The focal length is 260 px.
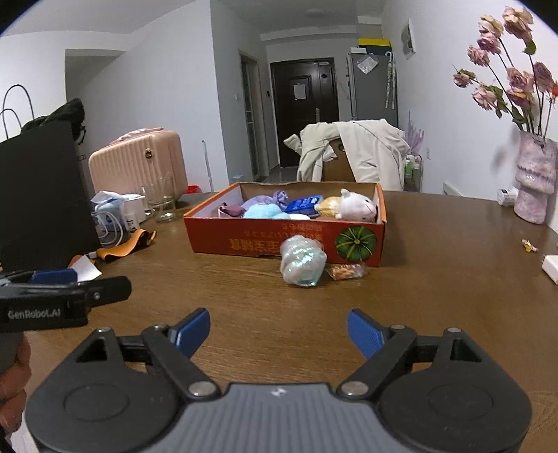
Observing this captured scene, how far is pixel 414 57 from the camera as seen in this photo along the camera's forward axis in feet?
4.847

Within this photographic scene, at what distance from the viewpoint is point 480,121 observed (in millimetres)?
775

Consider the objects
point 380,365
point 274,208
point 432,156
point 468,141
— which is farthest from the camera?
point 432,156

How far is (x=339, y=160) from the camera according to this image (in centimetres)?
116.4

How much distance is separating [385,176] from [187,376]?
1189 millimetres

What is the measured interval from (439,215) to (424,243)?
0.169 metres

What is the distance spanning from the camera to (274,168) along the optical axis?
471.0 centimetres

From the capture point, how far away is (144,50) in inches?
86.59

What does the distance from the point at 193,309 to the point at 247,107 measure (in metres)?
3.856

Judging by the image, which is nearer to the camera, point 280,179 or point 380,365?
point 380,365

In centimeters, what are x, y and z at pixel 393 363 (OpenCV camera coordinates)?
(3.3, 3.3, 6.7)

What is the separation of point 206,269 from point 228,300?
0.095 meters

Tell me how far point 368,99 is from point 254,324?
3087 mm

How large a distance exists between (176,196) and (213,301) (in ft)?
1.715

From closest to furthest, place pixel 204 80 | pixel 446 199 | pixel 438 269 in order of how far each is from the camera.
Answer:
1. pixel 438 269
2. pixel 446 199
3. pixel 204 80

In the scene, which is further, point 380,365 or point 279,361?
point 279,361

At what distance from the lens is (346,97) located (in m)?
3.925

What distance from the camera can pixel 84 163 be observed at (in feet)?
10.537

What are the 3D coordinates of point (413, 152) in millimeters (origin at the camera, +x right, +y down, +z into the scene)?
(1216, -912, 2023)

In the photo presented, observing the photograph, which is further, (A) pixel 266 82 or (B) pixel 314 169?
(A) pixel 266 82

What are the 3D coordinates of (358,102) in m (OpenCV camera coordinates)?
(0.914, -1.738, 2.571)

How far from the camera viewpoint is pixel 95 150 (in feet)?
10.024

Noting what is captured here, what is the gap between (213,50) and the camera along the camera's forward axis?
2.162 metres
